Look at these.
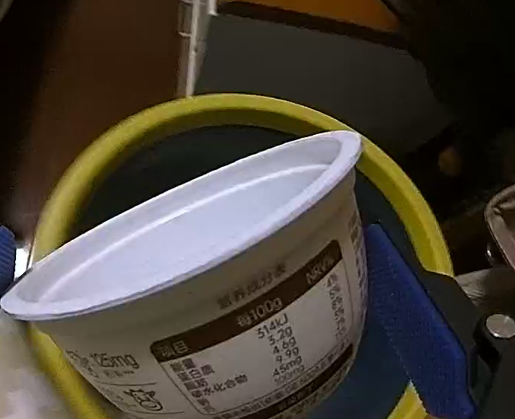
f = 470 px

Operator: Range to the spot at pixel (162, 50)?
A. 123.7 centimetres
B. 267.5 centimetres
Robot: A. 123.7 centimetres
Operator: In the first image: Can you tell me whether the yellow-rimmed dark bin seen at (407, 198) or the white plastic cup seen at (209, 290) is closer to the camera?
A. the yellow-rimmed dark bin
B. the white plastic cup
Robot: B. the white plastic cup
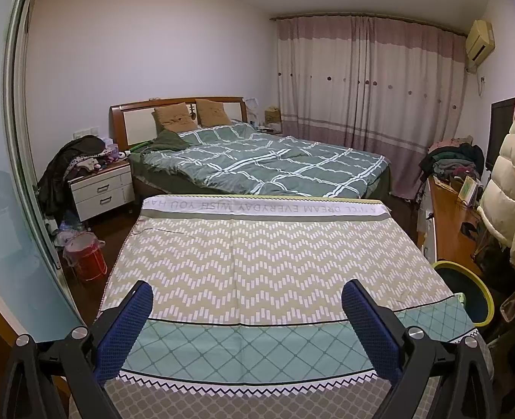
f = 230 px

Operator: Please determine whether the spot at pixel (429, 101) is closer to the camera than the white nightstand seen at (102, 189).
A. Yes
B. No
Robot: B. No
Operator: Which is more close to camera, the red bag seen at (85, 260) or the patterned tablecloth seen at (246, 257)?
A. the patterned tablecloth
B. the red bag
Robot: A. the patterned tablecloth
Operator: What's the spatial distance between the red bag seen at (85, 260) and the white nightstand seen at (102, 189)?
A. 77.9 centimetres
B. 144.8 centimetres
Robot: A. 77.9 centimetres
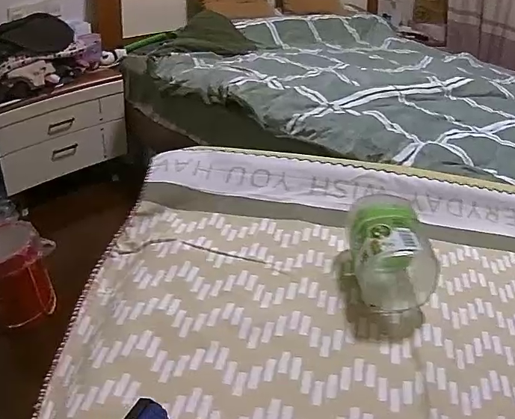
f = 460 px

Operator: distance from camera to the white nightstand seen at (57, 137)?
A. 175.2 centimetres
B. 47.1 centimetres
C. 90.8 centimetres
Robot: A. 175.2 centimetres
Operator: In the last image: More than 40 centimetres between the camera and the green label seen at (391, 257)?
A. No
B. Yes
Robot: A. No
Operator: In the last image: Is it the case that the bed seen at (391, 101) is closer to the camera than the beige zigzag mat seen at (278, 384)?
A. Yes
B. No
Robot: B. No
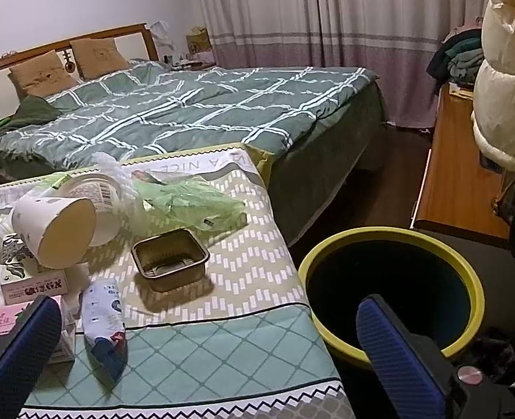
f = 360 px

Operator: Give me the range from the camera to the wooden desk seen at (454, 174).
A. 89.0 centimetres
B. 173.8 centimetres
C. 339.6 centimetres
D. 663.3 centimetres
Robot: A. 89.0 centimetres
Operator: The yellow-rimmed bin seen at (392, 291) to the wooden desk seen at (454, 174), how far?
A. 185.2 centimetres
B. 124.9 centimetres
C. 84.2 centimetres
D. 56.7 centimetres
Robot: D. 56.7 centimetres
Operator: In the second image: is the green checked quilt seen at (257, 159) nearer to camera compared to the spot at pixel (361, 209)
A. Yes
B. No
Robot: B. No
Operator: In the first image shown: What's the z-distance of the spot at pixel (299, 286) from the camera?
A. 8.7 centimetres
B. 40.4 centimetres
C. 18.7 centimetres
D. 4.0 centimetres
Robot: A. 8.7 centimetres
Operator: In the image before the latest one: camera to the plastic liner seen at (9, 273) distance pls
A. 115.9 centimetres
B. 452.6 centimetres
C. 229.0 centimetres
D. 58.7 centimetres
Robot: A. 115.9 centimetres
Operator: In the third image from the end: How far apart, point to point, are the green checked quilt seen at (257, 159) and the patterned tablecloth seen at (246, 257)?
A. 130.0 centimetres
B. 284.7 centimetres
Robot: A. 130.0 centimetres
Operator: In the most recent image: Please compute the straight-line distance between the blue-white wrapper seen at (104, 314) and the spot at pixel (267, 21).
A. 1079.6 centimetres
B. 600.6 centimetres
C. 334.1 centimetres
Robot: C. 334.1 centimetres
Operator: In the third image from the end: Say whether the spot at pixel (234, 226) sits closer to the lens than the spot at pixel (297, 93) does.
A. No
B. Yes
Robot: B. Yes
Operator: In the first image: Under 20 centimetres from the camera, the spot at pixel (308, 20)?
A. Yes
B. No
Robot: B. No
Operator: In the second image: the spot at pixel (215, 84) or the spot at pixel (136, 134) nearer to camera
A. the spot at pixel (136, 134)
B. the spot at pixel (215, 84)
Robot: A. the spot at pixel (136, 134)
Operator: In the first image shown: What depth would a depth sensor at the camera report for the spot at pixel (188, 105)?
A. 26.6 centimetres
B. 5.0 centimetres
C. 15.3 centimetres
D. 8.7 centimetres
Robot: A. 26.6 centimetres
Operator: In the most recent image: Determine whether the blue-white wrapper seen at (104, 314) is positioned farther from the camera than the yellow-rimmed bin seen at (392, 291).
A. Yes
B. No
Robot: B. No
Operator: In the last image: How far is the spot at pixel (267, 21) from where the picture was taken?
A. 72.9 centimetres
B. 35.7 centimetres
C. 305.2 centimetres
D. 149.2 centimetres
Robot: C. 305.2 centimetres
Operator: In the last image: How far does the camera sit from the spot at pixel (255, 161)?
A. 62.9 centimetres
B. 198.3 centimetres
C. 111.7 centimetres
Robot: A. 62.9 centimetres
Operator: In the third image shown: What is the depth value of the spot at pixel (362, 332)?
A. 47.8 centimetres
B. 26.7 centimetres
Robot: B. 26.7 centimetres
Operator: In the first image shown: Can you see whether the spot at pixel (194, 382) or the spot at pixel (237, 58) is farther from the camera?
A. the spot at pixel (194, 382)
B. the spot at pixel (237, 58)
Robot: B. the spot at pixel (237, 58)
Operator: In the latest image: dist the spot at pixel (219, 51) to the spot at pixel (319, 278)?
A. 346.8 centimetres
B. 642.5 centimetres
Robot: A. 346.8 centimetres
